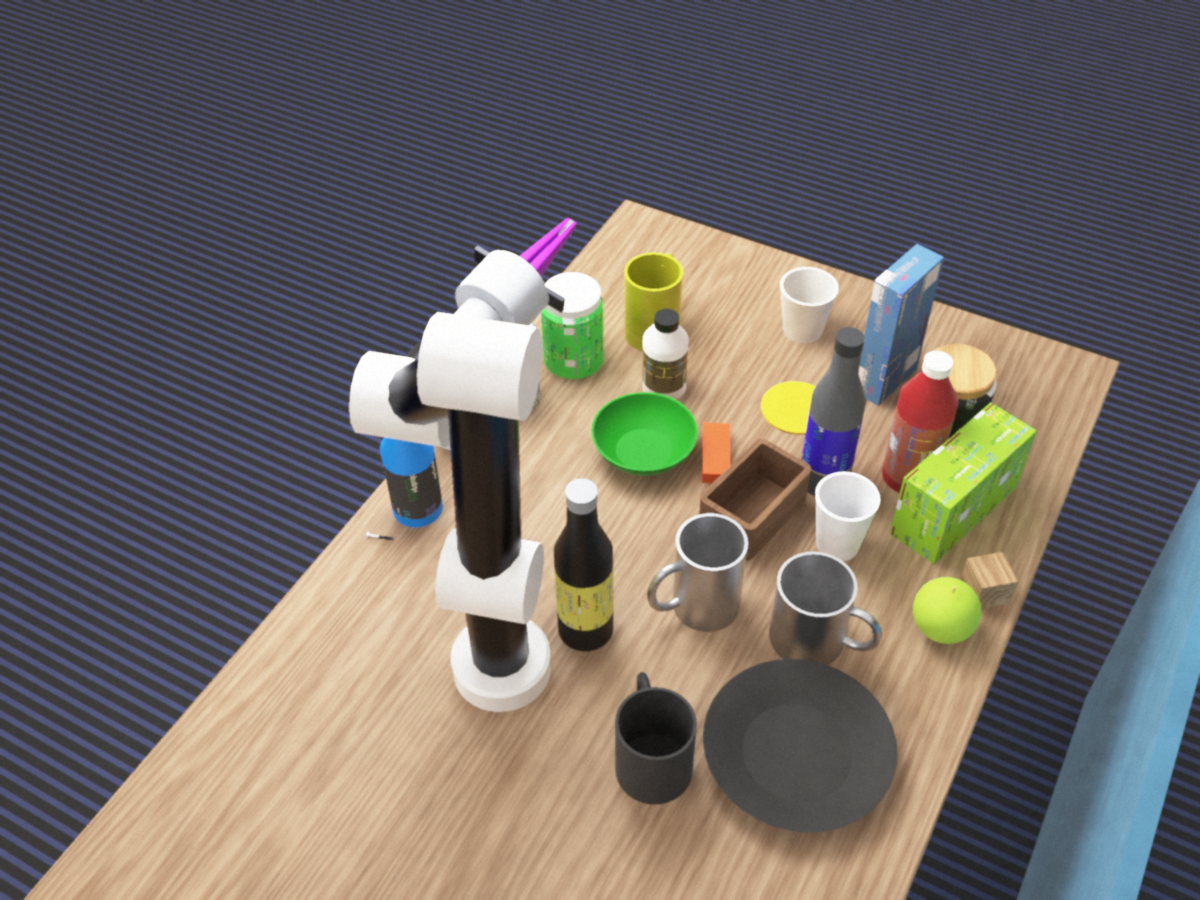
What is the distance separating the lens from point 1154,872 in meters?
1.959

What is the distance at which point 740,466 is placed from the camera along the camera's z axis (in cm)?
147.7

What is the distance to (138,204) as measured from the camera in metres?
3.078

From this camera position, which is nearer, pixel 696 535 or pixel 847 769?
pixel 847 769

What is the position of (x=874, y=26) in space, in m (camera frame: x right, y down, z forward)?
(0.762, -1.175, 3.579)

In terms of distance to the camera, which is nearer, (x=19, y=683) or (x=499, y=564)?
(x=499, y=564)

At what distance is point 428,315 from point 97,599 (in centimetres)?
91.5

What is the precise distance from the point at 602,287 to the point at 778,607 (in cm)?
61.1

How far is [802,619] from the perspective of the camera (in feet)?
4.258

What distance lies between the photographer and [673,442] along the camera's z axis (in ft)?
5.131

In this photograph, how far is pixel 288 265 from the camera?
292.4 cm

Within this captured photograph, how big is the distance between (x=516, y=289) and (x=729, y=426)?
1.372 ft

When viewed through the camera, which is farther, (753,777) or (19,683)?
(19,683)

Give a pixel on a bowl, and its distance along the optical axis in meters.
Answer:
[644,433], 1.577 meters

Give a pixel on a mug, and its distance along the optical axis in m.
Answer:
[654, 735], 1.303 m

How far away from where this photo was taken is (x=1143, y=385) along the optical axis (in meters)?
2.645

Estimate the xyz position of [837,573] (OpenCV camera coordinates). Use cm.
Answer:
(24.8, 12.9, 134.5)

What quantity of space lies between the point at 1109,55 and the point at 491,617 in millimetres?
2952

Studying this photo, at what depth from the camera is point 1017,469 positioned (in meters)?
1.477
